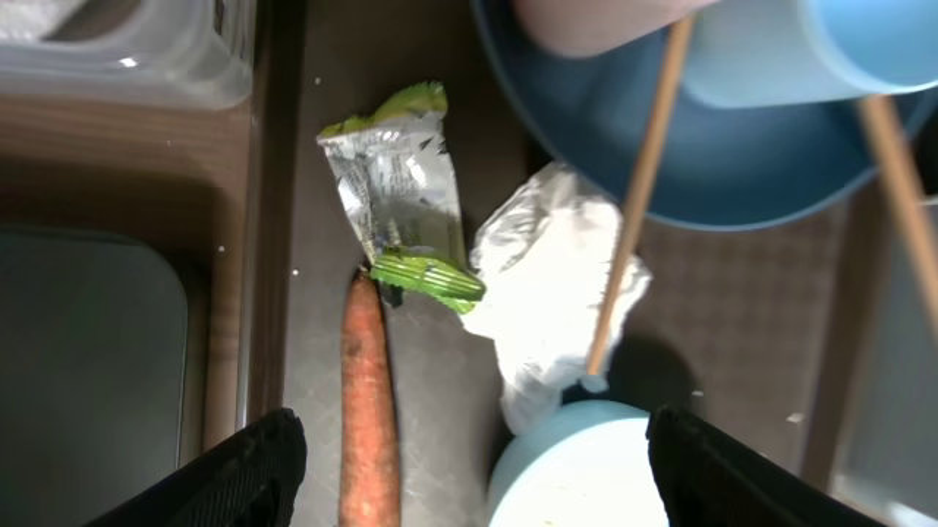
Determine the displacement, expressed in the gripper frame, that brings the fingertips to the light-blue cup @ (783, 51). Answer in a sentence.
=> The end effector reaches the light-blue cup @ (783, 51) with its fingertips after moving 9.9 centimeters to the right, 6.7 centimeters up and 9.4 centimeters forward.
4 centimeters forward along the gripper axis — would that still leave it short of the carrot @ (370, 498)? True or false?
=> True.
From the jaws, how far left or right is the carrot? Answer in a sentence.
=> Measured left/right from the fingertips, the carrot sits 4.2 centimeters to the left.
